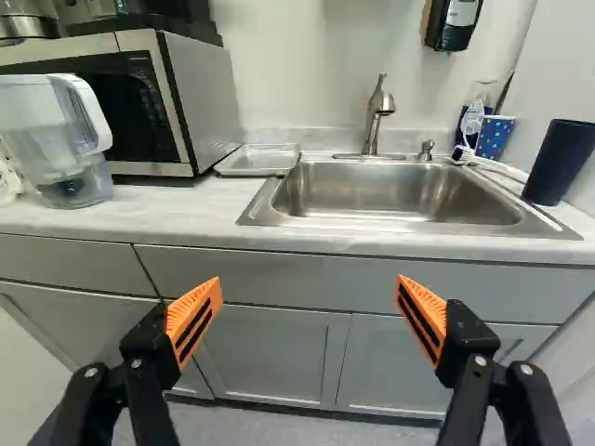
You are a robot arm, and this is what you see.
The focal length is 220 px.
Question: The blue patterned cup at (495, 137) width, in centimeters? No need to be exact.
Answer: I'd say 9 centimeters.

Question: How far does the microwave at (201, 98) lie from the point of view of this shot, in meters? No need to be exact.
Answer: Roughly 0.53 meters from the viewpoint.

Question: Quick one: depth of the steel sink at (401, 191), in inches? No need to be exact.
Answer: That's 31 inches.

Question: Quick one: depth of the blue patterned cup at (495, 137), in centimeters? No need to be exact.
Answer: Approximately 66 centimeters.

